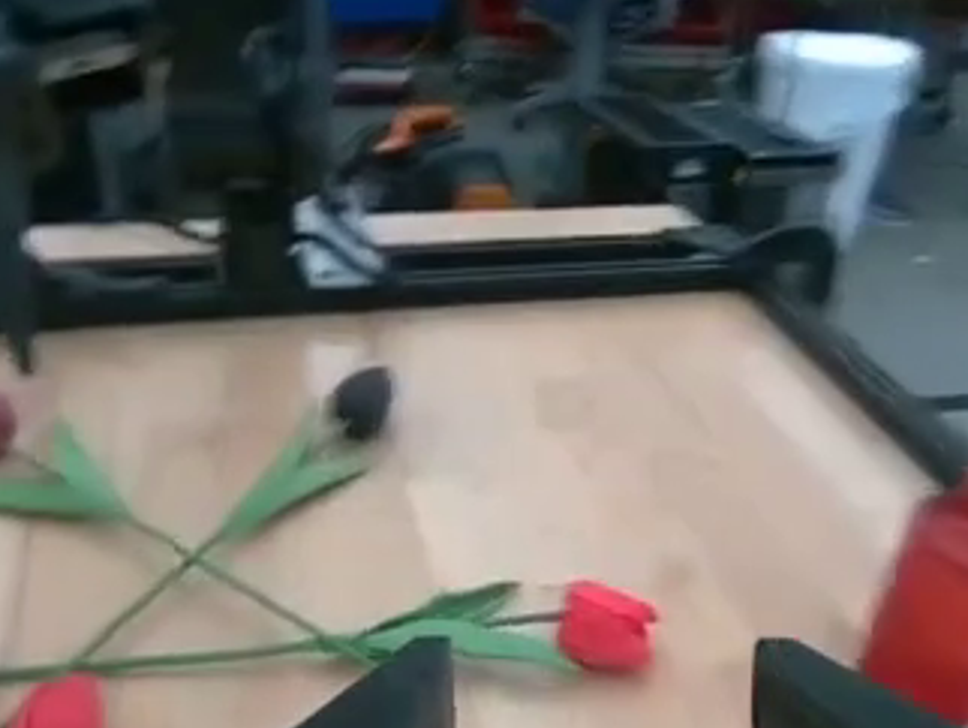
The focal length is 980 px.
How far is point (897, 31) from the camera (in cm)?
345.1
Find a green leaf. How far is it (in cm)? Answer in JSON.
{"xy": [482, 642], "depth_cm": 42.2}
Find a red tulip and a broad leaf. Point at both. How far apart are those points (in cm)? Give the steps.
Red tulip: pixel (608, 621), depth ≈ 42.0 cm
Broad leaf: pixel (79, 470), depth ≈ 50.3 cm
Offset across the image ≈ 27.5 cm
Depth offset = 50.3 − 42.0 = 8.3 cm
Total distance = √(offset across the image² + depth offset²) = √(27.5² + 8.3²) = 28.7 cm
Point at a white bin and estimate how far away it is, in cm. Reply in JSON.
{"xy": [834, 76], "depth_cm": 269.5}
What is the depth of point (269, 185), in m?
0.63
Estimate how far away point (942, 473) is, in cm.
56.2
